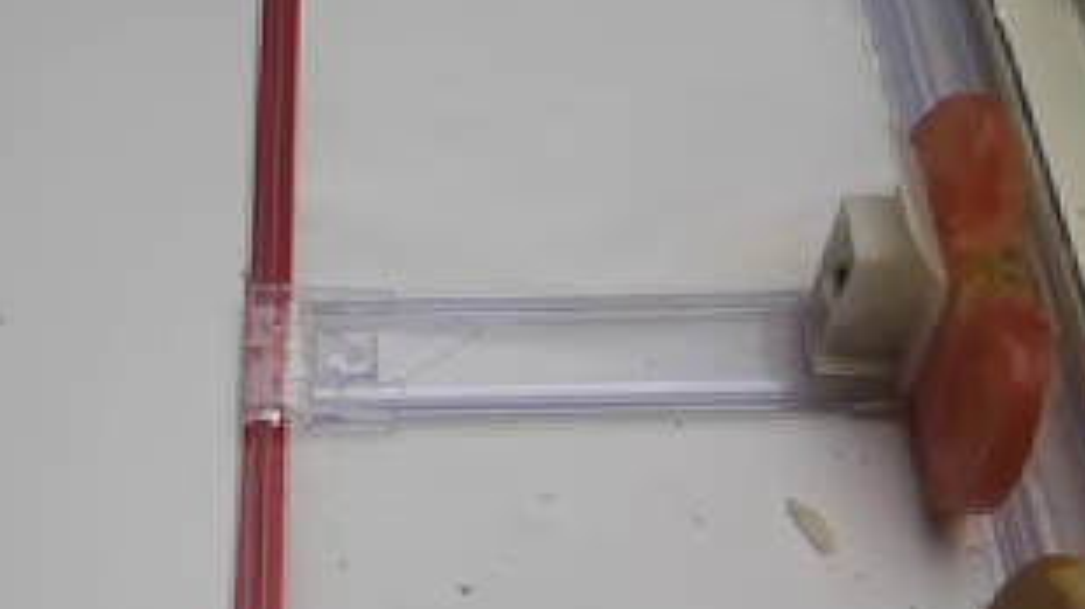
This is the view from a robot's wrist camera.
From one end to the other, the tomato slice at (992, 358) is roughly 4.9 cm.
Looking through the camera, the tomato slice at (992, 358) is about 34.6 cm away.
